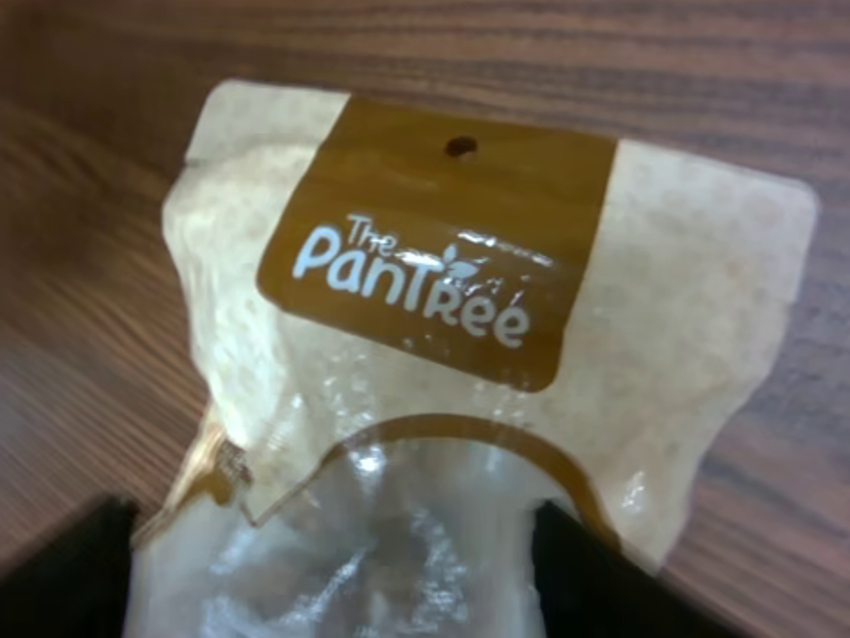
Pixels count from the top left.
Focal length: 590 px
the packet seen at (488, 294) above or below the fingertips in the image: Above.
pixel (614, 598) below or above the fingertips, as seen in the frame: Below.
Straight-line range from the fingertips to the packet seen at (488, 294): 6.8 centimeters.
